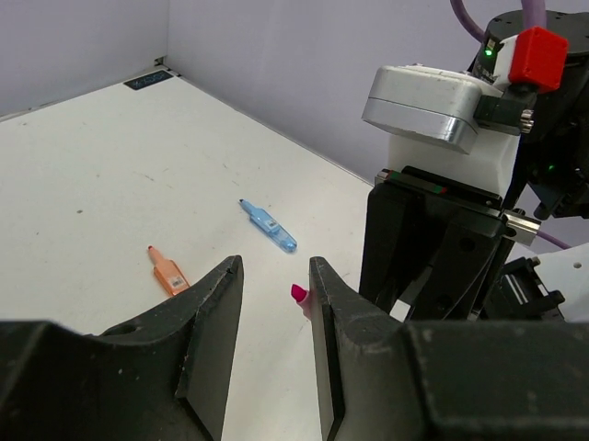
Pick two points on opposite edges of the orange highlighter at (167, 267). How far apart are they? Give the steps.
Physical size: about 2.7 cm
Edge pixels: (155, 276), (174, 263)
Size in pixels = sqrt((174 - 155)^2 + (276 - 263)^2) = 23 px
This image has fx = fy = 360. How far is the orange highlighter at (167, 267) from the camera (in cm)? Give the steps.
Distance from the camera = focal length * physical size / size in pixels = 360 * 2.7 / 23 = 42.3 cm
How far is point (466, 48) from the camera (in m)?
0.55
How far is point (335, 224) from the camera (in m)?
0.59
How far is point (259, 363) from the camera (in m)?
0.40
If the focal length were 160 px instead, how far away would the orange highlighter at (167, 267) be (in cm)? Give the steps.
Distance from the camera = focal length * physical size / size in pixels = 160 * 2.7 / 23 = 18.8 cm
